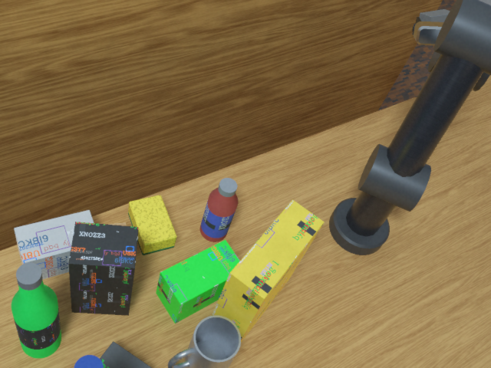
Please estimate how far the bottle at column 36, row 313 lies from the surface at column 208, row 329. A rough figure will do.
Just about 27 centimetres.

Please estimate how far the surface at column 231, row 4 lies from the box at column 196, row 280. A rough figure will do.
Just about 68 centimetres.

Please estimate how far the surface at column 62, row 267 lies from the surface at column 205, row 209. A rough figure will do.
Just about 26 centimetres.

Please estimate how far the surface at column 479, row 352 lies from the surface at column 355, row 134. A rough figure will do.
Just about 51 centimetres.

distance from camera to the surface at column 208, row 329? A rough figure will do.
Roughly 93 centimetres.

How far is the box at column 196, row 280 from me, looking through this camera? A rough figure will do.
Its depth is about 94 centimetres.

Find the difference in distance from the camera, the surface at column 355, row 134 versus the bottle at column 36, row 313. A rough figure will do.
Something like 53 centimetres.

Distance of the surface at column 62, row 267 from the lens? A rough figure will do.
The surface at column 62, row 267 sits about 96 centimetres away.

